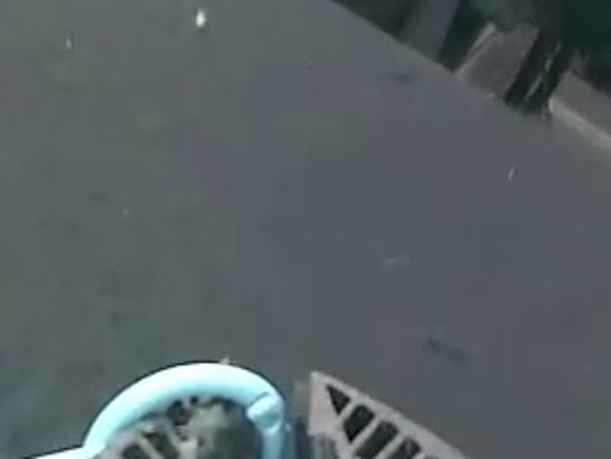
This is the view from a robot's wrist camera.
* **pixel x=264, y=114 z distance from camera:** 14.2 inches
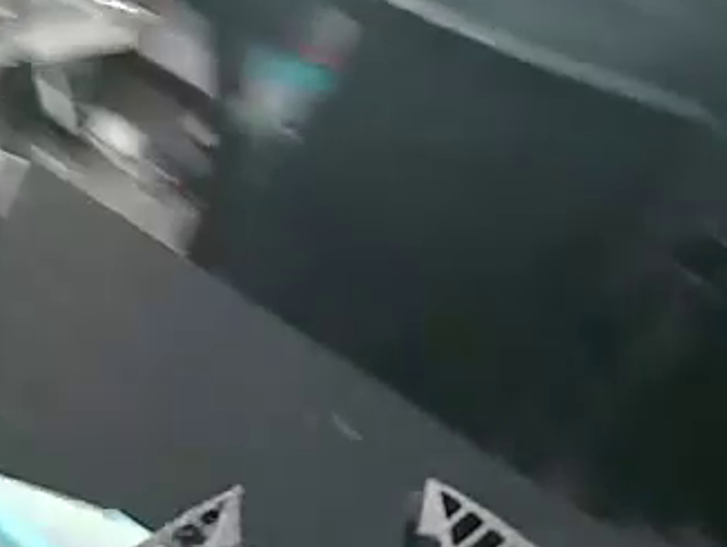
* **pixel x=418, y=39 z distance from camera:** 28.1 inches
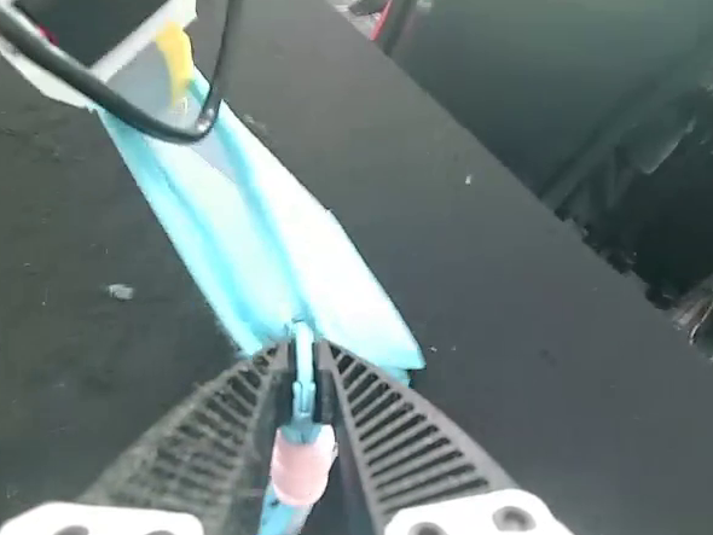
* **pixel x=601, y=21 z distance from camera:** 23.0 inches
